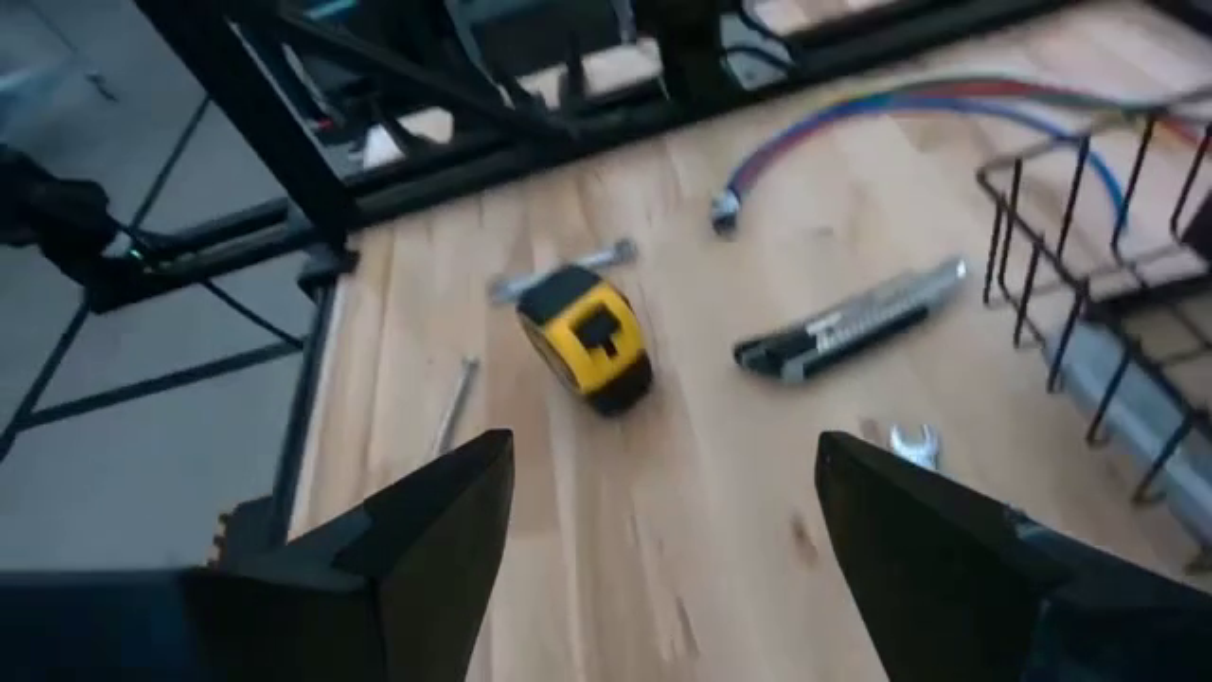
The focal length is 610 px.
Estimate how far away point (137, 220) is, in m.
2.58
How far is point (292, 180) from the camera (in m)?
0.54
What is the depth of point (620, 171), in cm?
54.0
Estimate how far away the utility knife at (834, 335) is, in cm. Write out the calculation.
Actual size ≈ 14.5 cm
Edge pixels: (750, 371), (964, 280)
Size in the image = √((964 − 750)² + (371 − 280)²) = 233 px
Depth = focal length × actual size ÷ size in the image = 610 × 14.5 ÷ 233 = 38.0 cm
